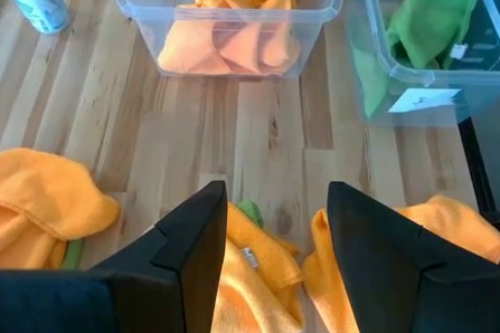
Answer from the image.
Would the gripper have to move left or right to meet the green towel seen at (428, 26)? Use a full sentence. Compared with the jaws, the green towel seen at (428, 26) is off to the right.
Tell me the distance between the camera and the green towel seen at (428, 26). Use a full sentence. The distance from the camera to the green towel seen at (428, 26) comes out to 45cm.
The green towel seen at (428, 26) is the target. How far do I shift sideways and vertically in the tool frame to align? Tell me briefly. The gripper should go 21cm to the right and 3cm up.
